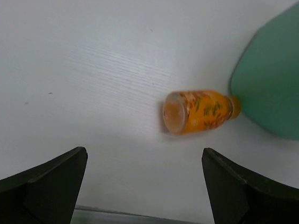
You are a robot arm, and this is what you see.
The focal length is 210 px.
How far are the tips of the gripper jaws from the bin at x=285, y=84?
0.203 m

